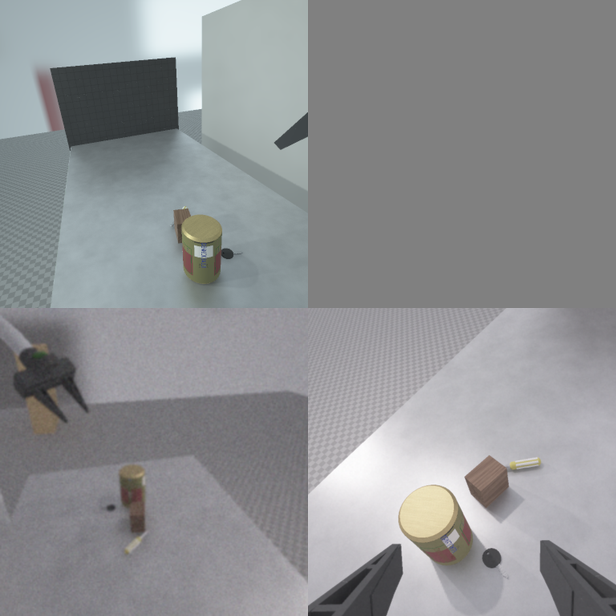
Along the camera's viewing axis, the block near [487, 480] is 376mm out.
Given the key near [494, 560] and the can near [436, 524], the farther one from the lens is the key.
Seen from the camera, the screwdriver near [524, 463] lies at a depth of 430mm.
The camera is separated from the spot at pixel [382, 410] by 1857mm.
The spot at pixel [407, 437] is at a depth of 541mm.
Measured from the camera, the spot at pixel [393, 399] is 1901mm away.
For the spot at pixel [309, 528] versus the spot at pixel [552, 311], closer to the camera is the spot at pixel [309, 528].
